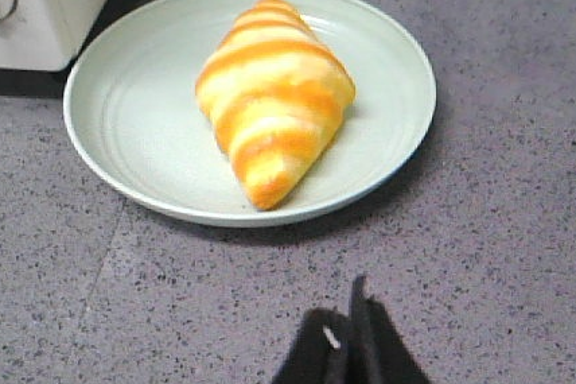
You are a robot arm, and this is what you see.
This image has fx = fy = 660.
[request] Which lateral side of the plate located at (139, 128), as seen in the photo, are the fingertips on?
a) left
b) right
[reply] b
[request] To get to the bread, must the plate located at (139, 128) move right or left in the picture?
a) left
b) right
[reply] b
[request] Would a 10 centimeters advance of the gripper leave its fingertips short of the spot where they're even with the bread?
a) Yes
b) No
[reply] a
